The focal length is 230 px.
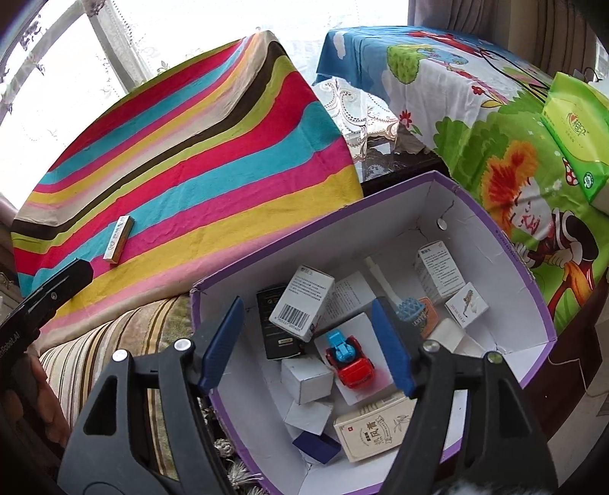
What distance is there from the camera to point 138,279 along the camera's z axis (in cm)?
23.6

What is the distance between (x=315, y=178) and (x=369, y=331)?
18.4 cm

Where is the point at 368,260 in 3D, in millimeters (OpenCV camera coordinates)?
(77, 29, 292)

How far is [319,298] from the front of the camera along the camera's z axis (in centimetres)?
21.9

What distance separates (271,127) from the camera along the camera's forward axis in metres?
0.331

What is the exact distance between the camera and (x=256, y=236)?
0.238 meters

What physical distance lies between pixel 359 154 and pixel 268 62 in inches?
23.23

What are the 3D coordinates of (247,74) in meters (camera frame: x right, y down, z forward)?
(-0.116, -0.309, 0.354)

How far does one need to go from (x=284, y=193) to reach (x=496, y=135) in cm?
26.1

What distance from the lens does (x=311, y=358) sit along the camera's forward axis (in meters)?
0.232

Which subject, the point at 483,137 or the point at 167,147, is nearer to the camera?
the point at 483,137

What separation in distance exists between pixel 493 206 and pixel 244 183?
0.323 meters

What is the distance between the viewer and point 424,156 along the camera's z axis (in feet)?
3.082

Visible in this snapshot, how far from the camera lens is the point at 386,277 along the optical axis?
29.6cm

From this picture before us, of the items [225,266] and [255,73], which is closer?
[225,266]

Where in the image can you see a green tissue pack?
(574,133)

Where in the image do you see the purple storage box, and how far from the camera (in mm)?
[506,243], 174 mm

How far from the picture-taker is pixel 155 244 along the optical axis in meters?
0.262

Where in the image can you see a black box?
[274,330]

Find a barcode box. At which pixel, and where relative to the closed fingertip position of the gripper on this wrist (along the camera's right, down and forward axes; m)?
[304,308], offset (-0.005, 0.032, 0.086)

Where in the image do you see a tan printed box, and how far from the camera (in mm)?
(375, 426), 165 mm

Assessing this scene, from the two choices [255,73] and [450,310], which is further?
[255,73]

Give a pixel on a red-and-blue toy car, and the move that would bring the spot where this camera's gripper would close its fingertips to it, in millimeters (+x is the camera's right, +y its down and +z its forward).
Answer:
(348,358), offset (37, 77, 67)
